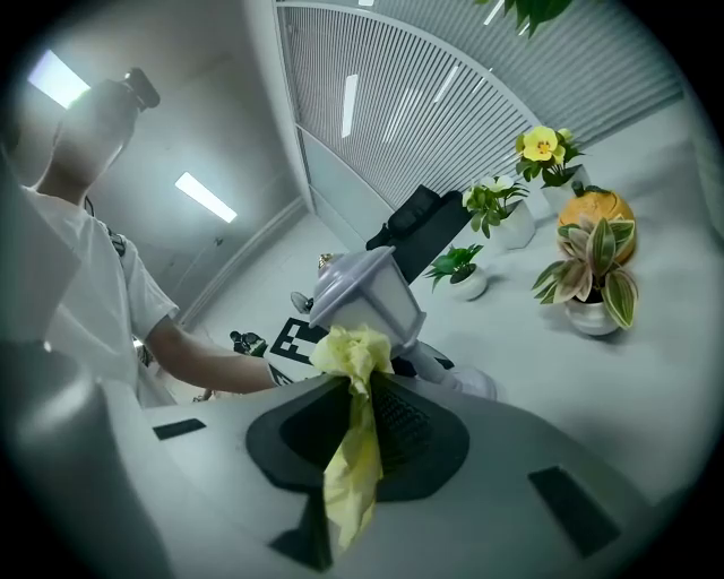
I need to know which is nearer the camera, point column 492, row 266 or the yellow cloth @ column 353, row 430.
The yellow cloth @ column 353, row 430.
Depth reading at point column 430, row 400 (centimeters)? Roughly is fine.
6 centimeters.
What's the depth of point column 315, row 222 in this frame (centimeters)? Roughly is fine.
346 centimeters.
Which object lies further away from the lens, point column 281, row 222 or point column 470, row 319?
Point column 281, row 222.
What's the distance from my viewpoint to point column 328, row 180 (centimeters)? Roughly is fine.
181 centimeters.
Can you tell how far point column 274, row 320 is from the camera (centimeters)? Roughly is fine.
323 centimeters.
